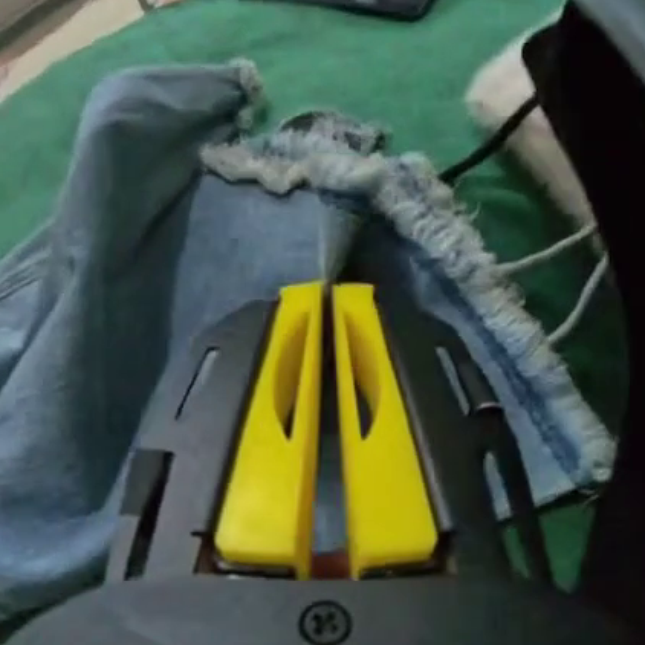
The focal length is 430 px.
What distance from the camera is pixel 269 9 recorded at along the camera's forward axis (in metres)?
0.40

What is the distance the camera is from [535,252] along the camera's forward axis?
0.836 feet

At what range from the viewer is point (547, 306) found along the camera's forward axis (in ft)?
0.78

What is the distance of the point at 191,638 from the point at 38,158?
20.59 inches

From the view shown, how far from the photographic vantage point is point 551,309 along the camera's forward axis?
0.24 m

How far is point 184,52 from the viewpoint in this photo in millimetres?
399

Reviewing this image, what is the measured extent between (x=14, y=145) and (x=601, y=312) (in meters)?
0.63

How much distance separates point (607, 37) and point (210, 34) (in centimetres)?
43.7

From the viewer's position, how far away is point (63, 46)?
1.741 ft

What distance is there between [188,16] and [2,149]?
0.955 feet

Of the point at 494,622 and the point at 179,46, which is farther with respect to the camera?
the point at 179,46

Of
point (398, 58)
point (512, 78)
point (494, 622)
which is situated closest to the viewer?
point (494, 622)

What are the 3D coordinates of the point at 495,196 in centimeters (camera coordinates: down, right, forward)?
(-8.7, 12.1, 27.4)

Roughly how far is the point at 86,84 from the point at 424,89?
397 mm

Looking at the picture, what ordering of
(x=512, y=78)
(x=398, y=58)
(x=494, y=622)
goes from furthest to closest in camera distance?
(x=398, y=58) → (x=512, y=78) → (x=494, y=622)

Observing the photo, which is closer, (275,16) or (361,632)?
(361,632)

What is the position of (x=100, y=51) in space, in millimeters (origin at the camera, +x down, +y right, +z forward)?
(-343, -292, 439)

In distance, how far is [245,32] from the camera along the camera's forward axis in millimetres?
392

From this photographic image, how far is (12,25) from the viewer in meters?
0.94

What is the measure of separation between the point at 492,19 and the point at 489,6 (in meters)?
0.02

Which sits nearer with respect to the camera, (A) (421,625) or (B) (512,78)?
(A) (421,625)

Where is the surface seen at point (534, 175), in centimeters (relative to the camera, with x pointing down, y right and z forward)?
(-10.4, 15.1, 26.9)

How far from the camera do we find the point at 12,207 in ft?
1.28
